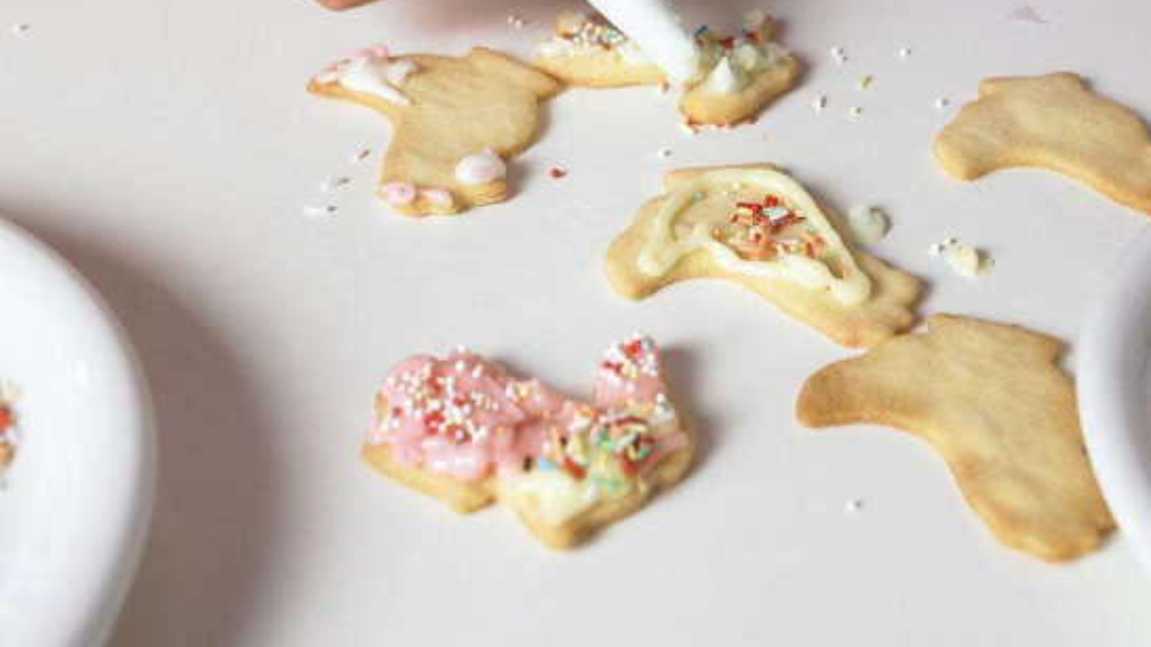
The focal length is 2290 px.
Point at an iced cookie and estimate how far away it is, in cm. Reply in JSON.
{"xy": [532, 441], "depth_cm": 55.0}
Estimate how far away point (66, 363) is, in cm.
53.9
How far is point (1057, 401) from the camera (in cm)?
57.0
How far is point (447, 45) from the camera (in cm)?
69.9
